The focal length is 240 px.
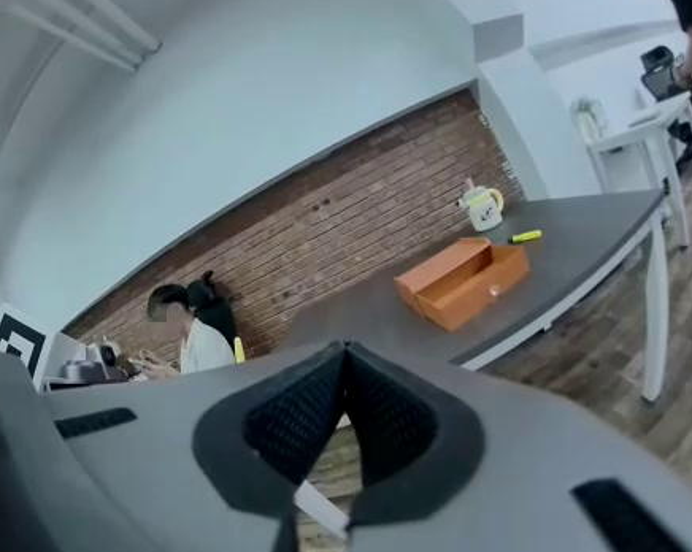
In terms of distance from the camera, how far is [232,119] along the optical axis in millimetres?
1044

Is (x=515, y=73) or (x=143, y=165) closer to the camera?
(x=515, y=73)

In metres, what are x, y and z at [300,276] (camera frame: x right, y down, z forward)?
(-0.253, 0.008, 1.340)

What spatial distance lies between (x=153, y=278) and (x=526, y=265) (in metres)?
1.979

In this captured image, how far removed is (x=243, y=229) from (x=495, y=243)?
124.6 cm

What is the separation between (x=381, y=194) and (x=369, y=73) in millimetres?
654

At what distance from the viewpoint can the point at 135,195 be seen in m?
1.166

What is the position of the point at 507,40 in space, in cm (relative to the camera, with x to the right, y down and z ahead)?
(88.4, -120.1, 74.3)

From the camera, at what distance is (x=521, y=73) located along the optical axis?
826 mm

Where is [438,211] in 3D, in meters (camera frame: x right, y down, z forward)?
(0.506, -0.336, 1.214)

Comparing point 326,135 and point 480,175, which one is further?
point 480,175

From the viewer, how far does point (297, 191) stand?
1235mm

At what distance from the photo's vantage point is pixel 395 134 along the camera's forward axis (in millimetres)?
1134

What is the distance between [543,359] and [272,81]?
2007 mm

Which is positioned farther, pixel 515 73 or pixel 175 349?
pixel 175 349

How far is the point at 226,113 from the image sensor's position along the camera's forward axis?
1.036 m

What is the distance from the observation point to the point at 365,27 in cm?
88.4

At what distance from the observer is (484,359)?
394mm

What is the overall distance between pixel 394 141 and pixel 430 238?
0.567m

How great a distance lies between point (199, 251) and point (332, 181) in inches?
36.60

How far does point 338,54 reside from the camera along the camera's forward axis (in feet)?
3.066
